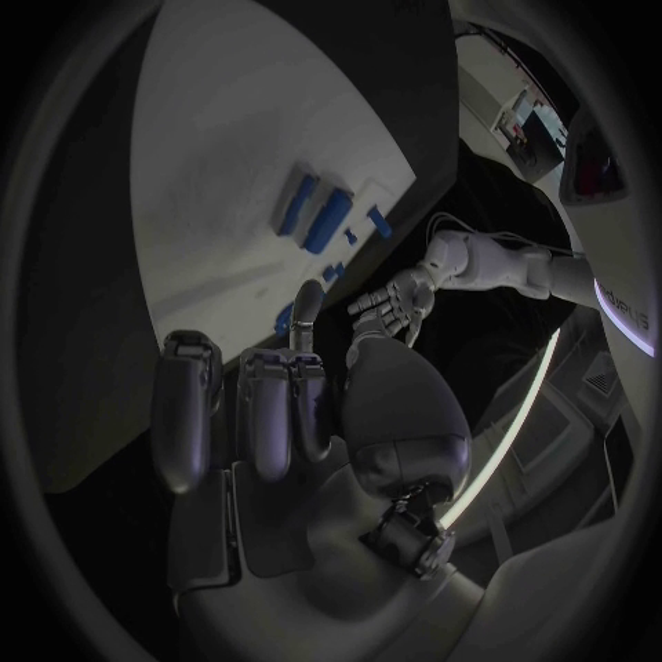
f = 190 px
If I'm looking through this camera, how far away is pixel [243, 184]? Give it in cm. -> Estimated at 11.1 cm.
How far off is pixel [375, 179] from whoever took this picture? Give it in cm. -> The camera is 22.3 cm from pixel [375, 179].
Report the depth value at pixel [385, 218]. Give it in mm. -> That's 376 mm.
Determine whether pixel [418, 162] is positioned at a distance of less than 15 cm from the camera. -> No
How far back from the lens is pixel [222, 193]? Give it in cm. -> Depth: 10.5 cm.
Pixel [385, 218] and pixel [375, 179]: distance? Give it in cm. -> I'd say 16.9 cm.
